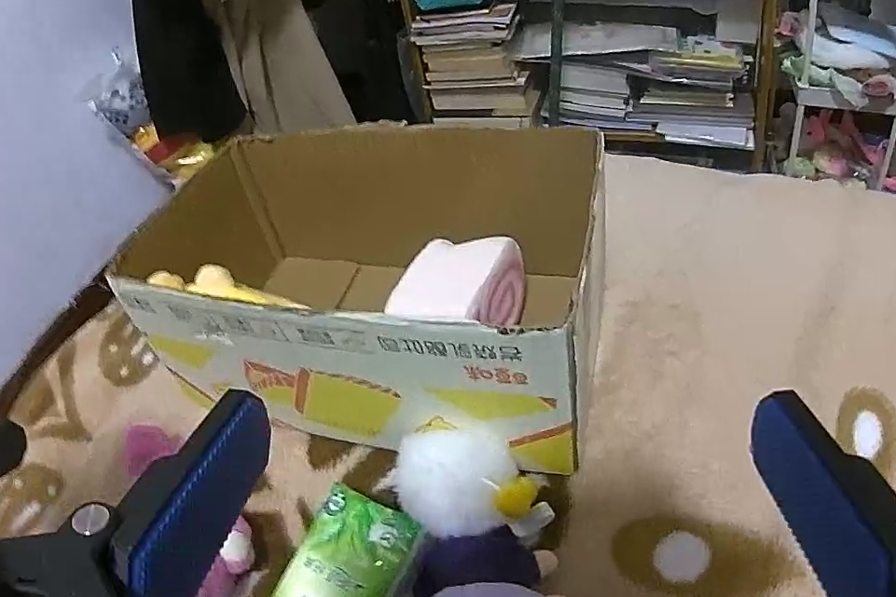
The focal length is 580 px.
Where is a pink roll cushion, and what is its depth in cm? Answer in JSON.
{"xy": [463, 280], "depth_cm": 30.0}
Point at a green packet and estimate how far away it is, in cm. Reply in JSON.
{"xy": [347, 572], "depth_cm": 21.0}
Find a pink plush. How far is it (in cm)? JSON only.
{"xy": [219, 589], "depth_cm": 22.1}
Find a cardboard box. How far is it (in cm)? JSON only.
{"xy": [421, 367], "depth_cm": 22.3}
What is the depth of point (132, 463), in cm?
24.5
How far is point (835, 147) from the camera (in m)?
0.993
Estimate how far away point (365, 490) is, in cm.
27.1
